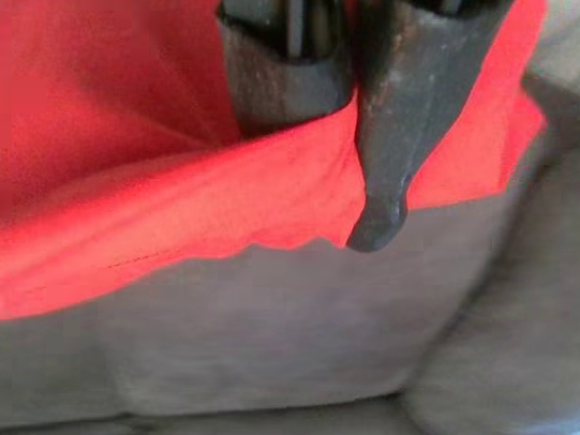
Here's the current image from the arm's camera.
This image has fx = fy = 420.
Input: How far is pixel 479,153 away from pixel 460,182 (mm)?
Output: roughly 9 millimeters
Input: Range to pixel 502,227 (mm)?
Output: About 441 millimeters.
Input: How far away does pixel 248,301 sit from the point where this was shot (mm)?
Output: Pixel 248,301 sits about 513 millimeters away.
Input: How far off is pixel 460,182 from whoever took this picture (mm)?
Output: It's 94 millimeters away.
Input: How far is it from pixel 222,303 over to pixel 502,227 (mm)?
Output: I get 327 millimeters.
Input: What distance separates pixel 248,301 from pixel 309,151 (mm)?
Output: Around 468 millimeters, point to point.
